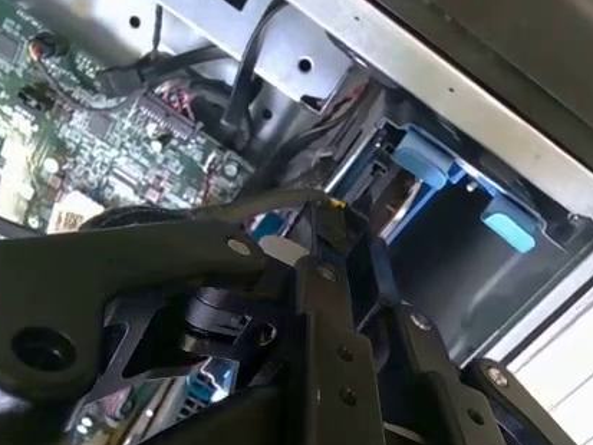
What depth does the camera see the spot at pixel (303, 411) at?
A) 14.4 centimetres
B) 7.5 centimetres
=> B
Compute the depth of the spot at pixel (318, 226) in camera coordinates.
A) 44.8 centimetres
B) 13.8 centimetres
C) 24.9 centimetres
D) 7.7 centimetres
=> B
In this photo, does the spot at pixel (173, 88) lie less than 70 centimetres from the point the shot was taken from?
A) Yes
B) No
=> A
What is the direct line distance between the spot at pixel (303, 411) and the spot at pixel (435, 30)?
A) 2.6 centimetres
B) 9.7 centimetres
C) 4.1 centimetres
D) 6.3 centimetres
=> B
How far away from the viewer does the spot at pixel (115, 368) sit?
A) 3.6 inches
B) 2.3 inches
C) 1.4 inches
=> A
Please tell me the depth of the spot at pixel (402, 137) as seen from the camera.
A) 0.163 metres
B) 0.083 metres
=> A
